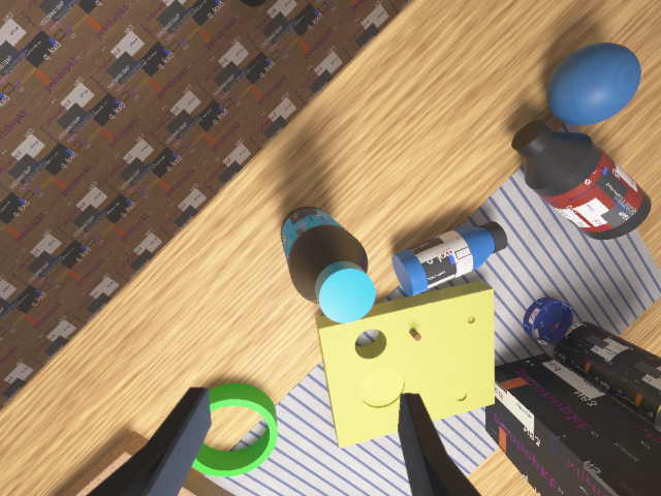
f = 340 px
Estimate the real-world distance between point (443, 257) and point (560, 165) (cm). 12.8
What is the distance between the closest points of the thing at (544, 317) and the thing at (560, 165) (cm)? 7.7
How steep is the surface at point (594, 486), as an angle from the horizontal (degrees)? 90
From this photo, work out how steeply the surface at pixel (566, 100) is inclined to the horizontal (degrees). 79
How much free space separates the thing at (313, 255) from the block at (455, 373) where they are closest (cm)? 6.2
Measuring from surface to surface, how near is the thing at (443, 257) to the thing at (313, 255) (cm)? 5.7
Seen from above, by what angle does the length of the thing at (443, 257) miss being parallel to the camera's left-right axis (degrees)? 20
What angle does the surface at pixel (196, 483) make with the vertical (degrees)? 0
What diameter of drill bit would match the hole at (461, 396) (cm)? 1.3
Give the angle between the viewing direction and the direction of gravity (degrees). 19
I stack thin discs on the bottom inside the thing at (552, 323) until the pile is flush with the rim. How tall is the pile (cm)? 1.2
